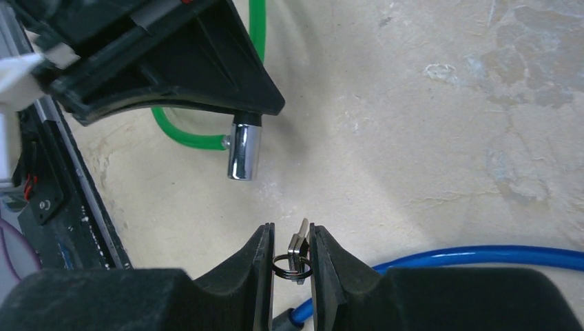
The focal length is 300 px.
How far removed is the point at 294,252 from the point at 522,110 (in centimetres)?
18.5

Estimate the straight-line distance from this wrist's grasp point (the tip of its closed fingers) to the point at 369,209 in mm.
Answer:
110

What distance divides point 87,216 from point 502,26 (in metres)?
0.478

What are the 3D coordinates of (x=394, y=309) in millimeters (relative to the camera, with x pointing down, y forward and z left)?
(19, 40, -13)

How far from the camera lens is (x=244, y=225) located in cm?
28.8

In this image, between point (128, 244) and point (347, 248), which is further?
point (128, 244)

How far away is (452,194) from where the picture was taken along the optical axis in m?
0.217

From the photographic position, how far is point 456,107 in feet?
0.716

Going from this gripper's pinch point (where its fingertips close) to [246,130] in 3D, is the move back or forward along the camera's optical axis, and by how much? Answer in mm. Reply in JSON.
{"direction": "forward", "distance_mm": 58}

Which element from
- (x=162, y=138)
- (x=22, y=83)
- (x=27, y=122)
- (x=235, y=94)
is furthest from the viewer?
(x=27, y=122)

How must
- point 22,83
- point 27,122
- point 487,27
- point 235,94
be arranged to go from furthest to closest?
point 27,122 > point 487,27 > point 235,94 > point 22,83

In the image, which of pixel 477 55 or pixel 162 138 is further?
pixel 162 138

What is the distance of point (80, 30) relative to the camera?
5.00 inches

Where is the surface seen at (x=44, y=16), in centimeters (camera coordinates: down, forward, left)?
(-6.4, 12.3, 10.6)

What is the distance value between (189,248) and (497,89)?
30.9 cm

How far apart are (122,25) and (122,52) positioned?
0.014 m

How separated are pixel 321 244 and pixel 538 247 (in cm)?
16.6

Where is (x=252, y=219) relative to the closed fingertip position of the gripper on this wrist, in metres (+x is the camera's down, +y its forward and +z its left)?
(0.021, 0.136, 0.041)

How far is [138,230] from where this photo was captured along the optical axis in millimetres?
347

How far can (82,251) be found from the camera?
1.252 ft

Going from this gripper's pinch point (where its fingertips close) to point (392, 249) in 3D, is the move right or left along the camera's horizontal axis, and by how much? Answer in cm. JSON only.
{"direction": "right", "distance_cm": 7.6}

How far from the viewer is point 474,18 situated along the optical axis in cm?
21.6

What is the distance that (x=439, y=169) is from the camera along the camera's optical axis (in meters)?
0.221

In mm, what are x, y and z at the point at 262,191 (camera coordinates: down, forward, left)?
(20, 281, 33)

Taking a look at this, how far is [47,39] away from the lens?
0.391ft

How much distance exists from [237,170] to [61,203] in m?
0.335

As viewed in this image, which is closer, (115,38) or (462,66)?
(115,38)
